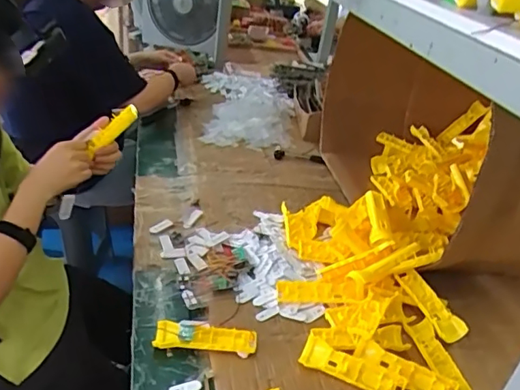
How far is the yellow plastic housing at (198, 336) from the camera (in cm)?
85.4
